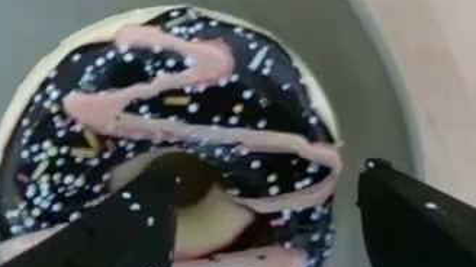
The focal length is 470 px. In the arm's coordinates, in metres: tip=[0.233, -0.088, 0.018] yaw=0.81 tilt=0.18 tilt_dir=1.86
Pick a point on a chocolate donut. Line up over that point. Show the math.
Chocolate donut: pixel (177, 174)
Going straight down, the gripper lands at: (267, 176)
Offset right in the picture ≈ -0.021 m
Offset up in the picture ≈ 0.003 m
Picture right, in the arm's axes = (cos(yaw), sin(yaw)) = (cos(0.81), sin(0.81)) = (0.689, 0.724)
Picture up, in the arm's axes = (-sin(yaw), cos(yaw)) = (-0.724, 0.689)
Move = offset right × picture right + offset up × picture up = -0.021 × (0.689, 0.724) + 0.003 × (-0.724, 0.689) = (-0.017, -0.013) m
New position = tip + move = (0.233, -0.088) + (-0.017, -0.013) = (0.216, -0.101) m
Length of the move = √((-0.017)² + (-0.013)²) = 0.021 m
Lined up before moving (within 0.02 m)? 0.021 ≥ 0.02, so no
